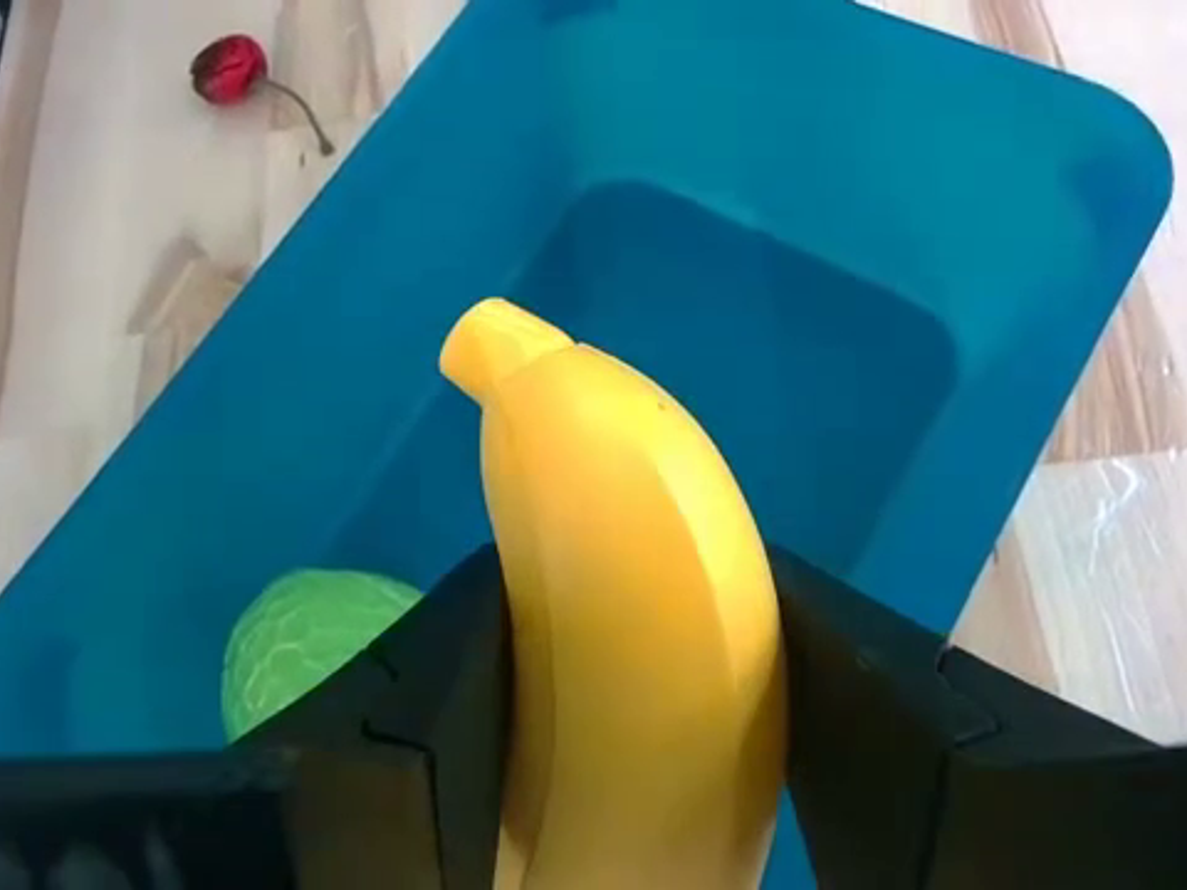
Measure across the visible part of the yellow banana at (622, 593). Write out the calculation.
True size ≈ 2.9 cm
Endpoints: (508, 605), (772, 579)
Apparent size = √((772 − 508)² + (605 − 579)²) = 265 px
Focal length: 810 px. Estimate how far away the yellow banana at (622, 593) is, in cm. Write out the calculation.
Depth = focal length × true size ÷ apparent size = 810 × 2.9 ÷ 265 = 8.9 cm
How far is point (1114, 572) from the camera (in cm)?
16.7
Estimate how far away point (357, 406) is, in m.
0.175
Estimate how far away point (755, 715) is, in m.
0.085
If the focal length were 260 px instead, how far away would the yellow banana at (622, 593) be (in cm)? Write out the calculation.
Depth = focal length × true size ÷ apparent size = 260 × 2.9 ÷ 265 = 2.8 cm
